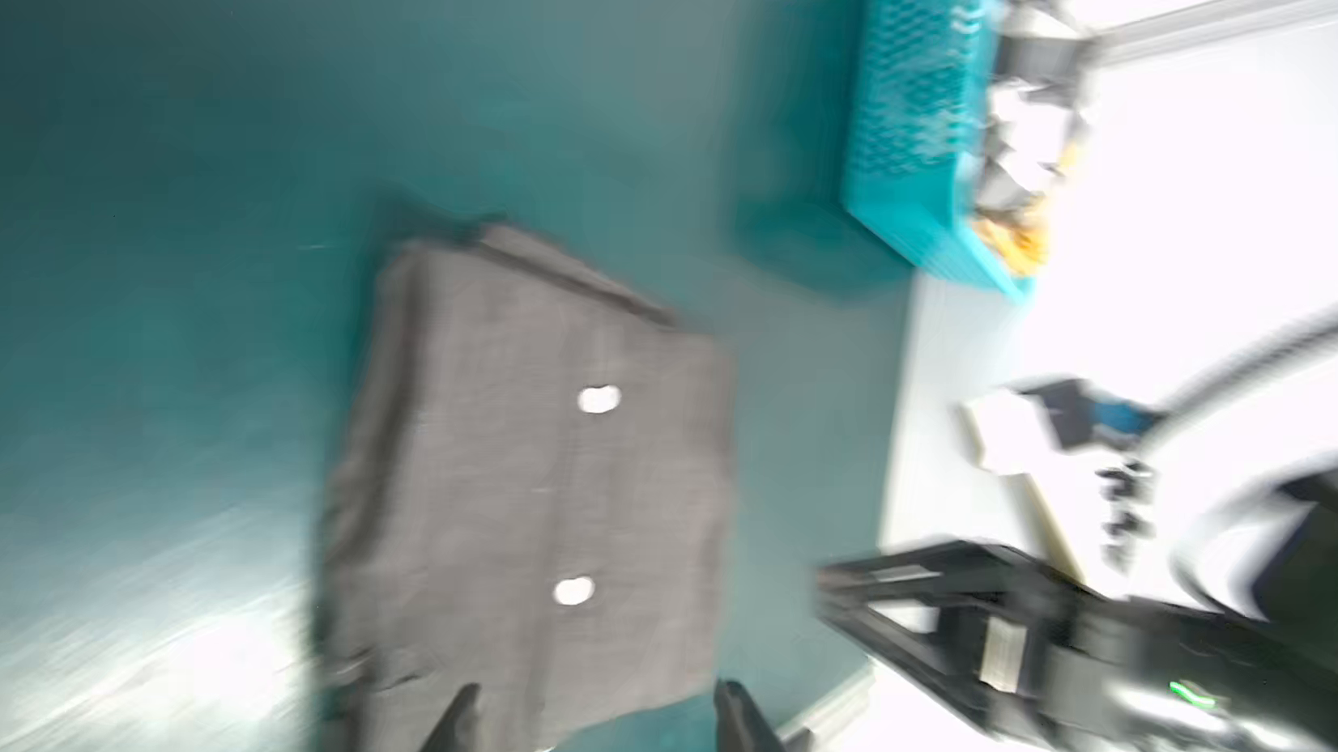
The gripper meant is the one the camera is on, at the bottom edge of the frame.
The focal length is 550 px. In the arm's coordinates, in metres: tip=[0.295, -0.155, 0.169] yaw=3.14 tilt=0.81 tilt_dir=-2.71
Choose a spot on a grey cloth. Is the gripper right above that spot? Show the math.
Grey cloth: pixel (492, 491)
Going straight down, the gripper lands at: (305, 507)
Error right in the picture ≈ 0.063 m
Error up in the picture ≈ -0.001 m
Picture right, in the arm's axes = (cos(yaw), sin(yaw)) = (cos(3.14), sin(3.14)) = (-1.000, 0.002)
Picture up, in the arm's axes = (-sin(yaw), cos(yaw)) = (-0.002, -1.000)
Move = error right * picture right + error up * picture up = 0.063 * (-1.000, 0.002) + (-0.001) * (-0.002, -1.000) = (-0.063, 0.001) m
Target = tip + move = (0.295, -0.155) + (-0.063, 0.001) = (0.232, -0.154) m
Distance to move = sqrt((-0.063)^2 + 0.001^2) = 0.063 m
Lined up (within 0.02 m)? 0.063 >= 0.02, so no
